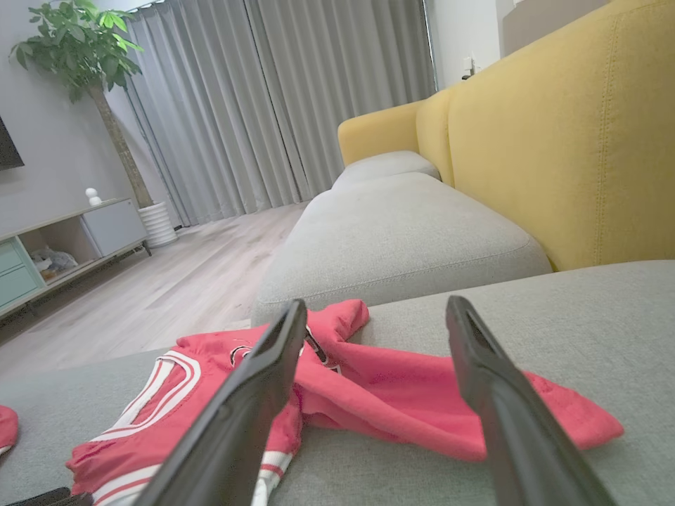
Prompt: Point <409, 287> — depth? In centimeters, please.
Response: Around 57.5 cm.

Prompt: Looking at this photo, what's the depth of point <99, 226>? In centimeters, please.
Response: Around 255.4 cm.

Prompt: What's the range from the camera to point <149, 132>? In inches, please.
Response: Around 147.2 in.

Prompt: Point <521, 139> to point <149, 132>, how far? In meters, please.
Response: Around 3.919 m.

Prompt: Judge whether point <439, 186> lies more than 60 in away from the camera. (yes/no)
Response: No.

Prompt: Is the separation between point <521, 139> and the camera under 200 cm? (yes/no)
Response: Yes.

